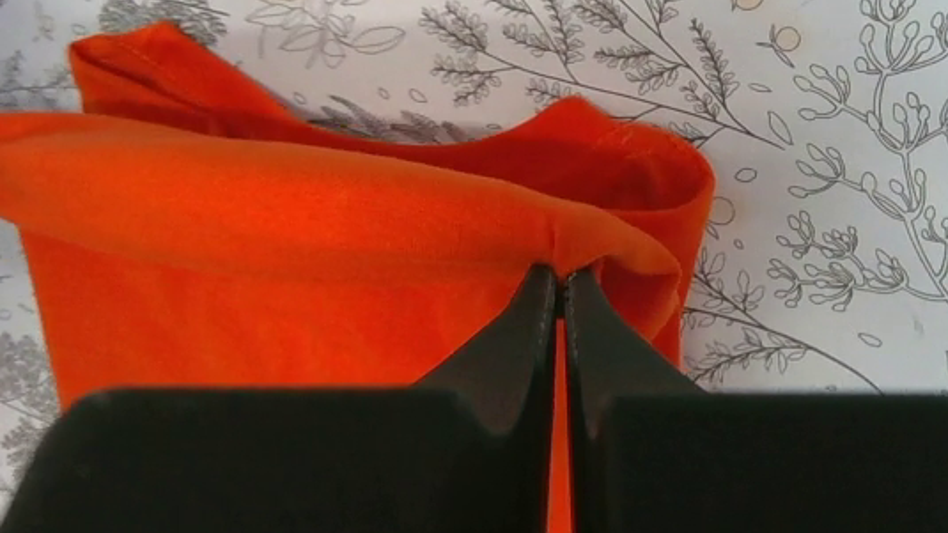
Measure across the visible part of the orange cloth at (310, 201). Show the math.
Actual size ≈ 21.3 cm
Endpoints: (15, 221), (711, 174)
Apparent size = sqrt((711 - 15)^2 + (221 - 174)^2) = 698 px
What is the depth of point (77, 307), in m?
0.254
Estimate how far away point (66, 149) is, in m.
0.192
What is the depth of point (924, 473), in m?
0.031
